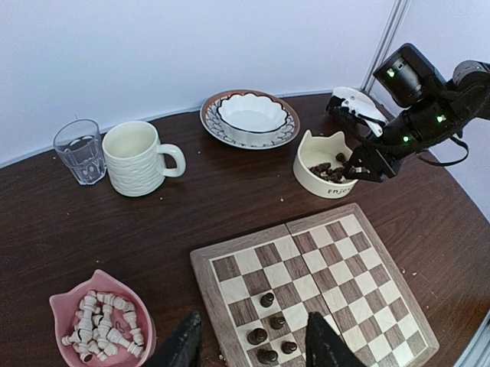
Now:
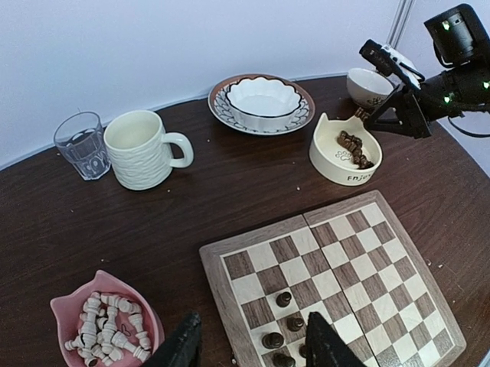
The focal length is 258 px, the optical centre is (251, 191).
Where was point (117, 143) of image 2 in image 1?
[115, 151]
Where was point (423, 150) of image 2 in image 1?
[401, 166]
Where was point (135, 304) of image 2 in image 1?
[129, 303]
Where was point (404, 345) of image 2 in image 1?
[379, 344]
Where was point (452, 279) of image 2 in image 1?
[425, 286]
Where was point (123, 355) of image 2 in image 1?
[118, 351]
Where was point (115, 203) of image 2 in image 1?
[110, 208]
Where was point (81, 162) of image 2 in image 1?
[78, 167]
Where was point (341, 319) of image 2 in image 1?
hidden
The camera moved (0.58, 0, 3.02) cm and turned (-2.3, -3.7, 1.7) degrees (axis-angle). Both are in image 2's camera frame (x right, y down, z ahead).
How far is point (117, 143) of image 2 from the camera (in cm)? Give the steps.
In image 1: (115, 151)
Lens distortion: too large to triangulate
Depth by eye ≈ 35.2 cm
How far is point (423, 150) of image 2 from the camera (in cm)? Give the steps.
In image 1: (401, 166)
Lens distortion: too large to triangulate
Depth by eye ≈ 49.2 cm
